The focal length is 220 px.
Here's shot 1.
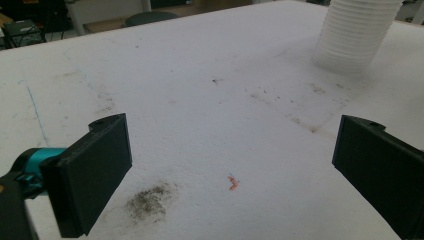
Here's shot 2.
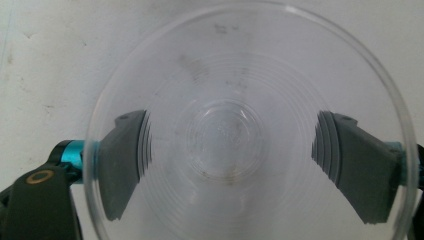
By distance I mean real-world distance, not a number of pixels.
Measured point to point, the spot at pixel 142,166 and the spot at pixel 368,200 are twelve centimetres apart.
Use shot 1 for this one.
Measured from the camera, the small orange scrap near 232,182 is fifteen centimetres away.
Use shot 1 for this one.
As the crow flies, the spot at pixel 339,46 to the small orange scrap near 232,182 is twenty-two centimetres.
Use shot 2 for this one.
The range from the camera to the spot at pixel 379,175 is seven centimetres.
